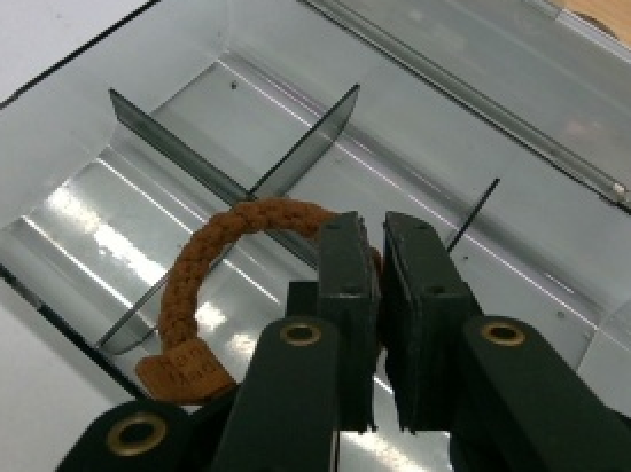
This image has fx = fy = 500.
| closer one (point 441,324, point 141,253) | Point 441,324 |
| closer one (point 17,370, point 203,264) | Point 203,264 |
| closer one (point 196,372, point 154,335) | Point 196,372 |
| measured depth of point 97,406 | 146 mm |
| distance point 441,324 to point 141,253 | 119 mm |
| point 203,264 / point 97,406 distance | 76 mm |
